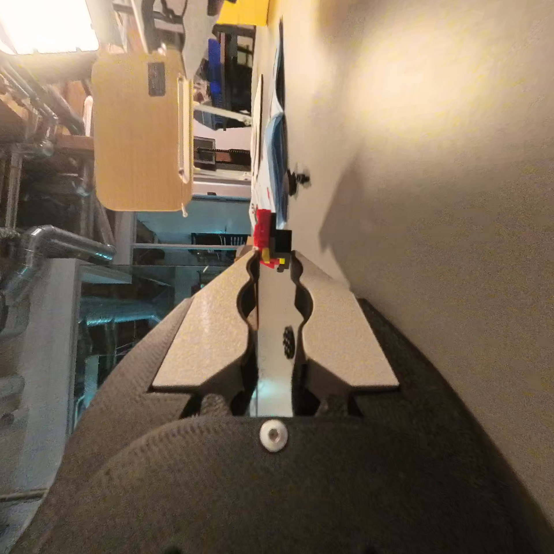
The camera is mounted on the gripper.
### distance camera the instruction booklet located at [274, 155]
0.26 meters.

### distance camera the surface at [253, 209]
0.50 meters.

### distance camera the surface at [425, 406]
0.06 meters.

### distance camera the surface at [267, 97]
0.39 meters.

